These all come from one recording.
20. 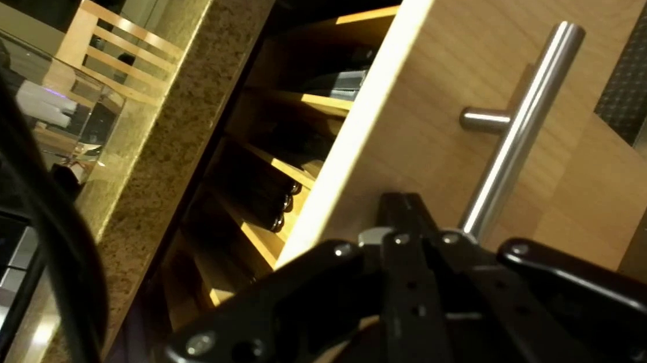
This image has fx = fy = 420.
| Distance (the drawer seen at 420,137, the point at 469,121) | 2.3 cm |
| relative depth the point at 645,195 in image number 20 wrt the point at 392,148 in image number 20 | 54.0 cm |
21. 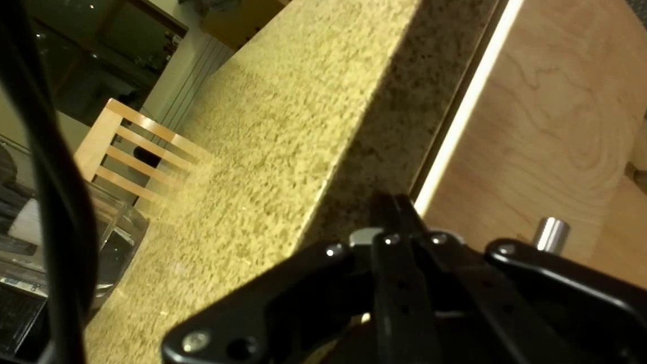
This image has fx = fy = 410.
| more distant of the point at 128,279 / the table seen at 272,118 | The point at 128,279 |
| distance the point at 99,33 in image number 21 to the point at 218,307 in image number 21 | 470.7 cm |
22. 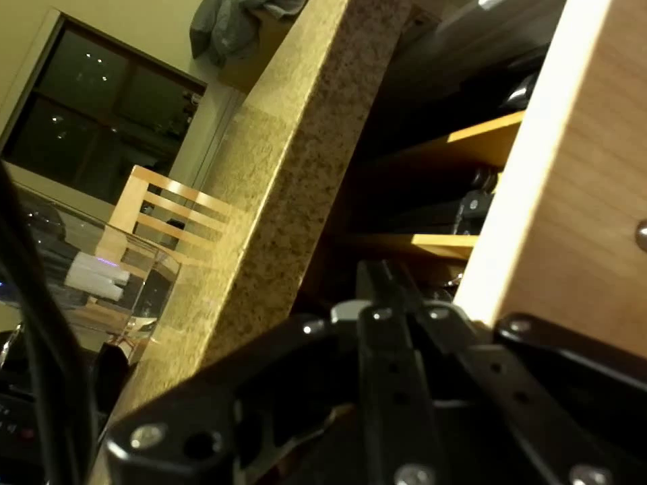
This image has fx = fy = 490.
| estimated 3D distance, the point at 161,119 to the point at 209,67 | 68.9 cm |
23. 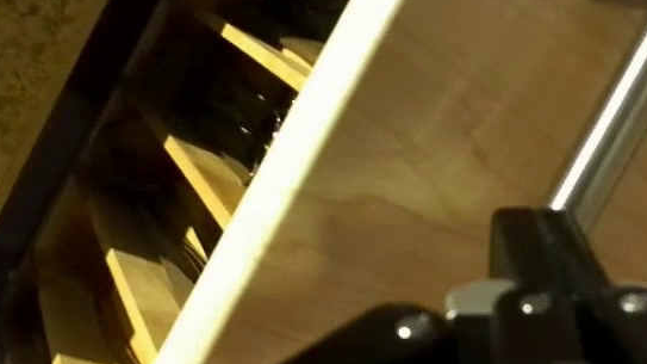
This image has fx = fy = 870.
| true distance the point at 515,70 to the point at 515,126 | 1.3 cm |
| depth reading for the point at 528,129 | 21.1 cm |
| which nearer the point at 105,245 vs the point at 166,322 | The point at 166,322 |
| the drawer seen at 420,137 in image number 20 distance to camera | 18.0 cm |
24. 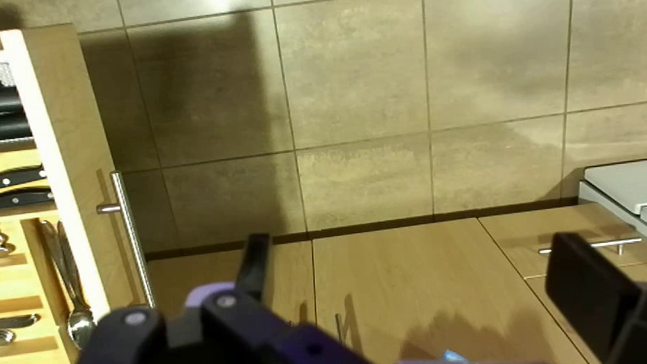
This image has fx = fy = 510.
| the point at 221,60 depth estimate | 123.9 cm |
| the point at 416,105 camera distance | 129.7 cm |
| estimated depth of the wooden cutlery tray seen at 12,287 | 61.1 cm |
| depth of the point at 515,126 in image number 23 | 21.0 cm |
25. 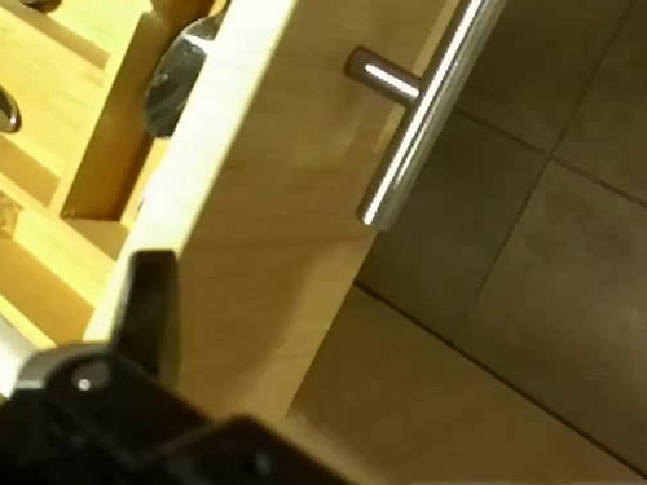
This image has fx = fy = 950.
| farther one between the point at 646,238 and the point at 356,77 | The point at 646,238 |
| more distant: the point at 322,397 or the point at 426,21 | The point at 322,397 |
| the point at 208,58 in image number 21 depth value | 454.5 cm |
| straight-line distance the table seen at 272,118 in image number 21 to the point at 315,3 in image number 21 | 13.7 cm |
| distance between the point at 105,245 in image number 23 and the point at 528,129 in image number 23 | 27.5 cm |
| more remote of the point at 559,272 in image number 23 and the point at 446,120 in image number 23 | The point at 446,120 in image number 23 |
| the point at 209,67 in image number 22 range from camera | 464.9 cm |
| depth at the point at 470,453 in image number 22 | 8.6 cm |
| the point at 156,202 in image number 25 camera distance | 26.3 cm |
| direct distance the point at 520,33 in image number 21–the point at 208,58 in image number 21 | 474.1 cm |
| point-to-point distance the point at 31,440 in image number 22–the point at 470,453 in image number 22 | 73.5 cm |
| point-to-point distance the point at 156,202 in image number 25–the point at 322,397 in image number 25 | 48.8 cm |
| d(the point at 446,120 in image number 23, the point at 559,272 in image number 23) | 7.3 cm |
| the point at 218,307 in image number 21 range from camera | 9.6 cm |
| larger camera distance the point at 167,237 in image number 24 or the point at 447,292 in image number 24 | The point at 167,237 in image number 24 |
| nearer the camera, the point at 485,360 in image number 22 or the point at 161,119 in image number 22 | The point at 485,360 in image number 22 |
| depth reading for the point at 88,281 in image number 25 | 38.3 cm |
